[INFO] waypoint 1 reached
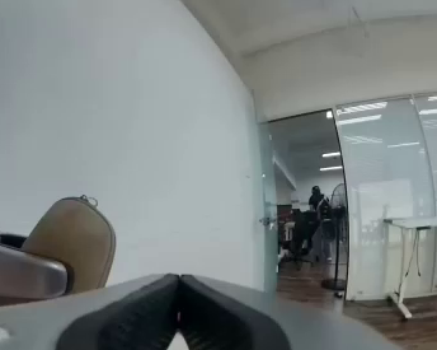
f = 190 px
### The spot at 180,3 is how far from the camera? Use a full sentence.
The camera's distance to the spot at 180,3 comes out to 117.8 centimetres.

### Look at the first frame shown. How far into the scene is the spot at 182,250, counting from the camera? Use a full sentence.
Looking through the camera, the spot at 182,250 is about 84.2 centimetres away.

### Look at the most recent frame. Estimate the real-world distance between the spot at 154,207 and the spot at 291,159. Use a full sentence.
The distance from the spot at 154,207 to the spot at 291,159 is 266.6 centimetres.

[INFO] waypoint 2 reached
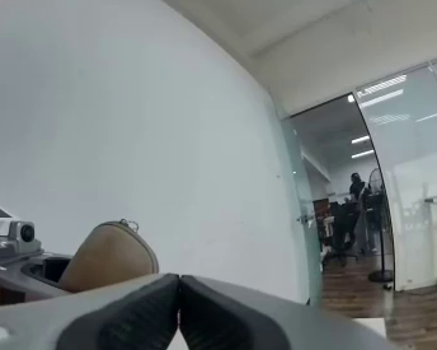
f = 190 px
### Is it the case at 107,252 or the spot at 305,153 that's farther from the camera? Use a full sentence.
Between the case at 107,252 and the spot at 305,153, the more distant from the lens is the spot at 305,153.

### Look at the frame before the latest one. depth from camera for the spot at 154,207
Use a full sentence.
Relative to the camera, the spot at 154,207 sits at a depth of 71.8 centimetres.

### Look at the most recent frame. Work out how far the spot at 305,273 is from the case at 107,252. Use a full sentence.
From the spot at 305,273 to the case at 107,252 it is 223.7 centimetres.

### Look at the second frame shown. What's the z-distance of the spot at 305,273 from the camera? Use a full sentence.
The estimated depth of the spot at 305,273 from the camera is 187.0 centimetres.

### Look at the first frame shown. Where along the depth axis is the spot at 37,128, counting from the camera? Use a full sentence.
Relative to the camera, the spot at 37,128 sits at a depth of 35.4 centimetres.

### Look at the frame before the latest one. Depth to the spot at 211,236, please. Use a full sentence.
Relative to the camera, the spot at 211,236 sits at a depth of 110.1 centimetres.

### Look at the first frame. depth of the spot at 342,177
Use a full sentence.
In camera coordinates, the spot at 342,177 has a depth of 258.2 centimetres.

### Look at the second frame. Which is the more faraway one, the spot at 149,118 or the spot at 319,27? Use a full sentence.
Seen from the camera, of the spot at 149,118 and the spot at 319,27 the further one is the spot at 319,27.

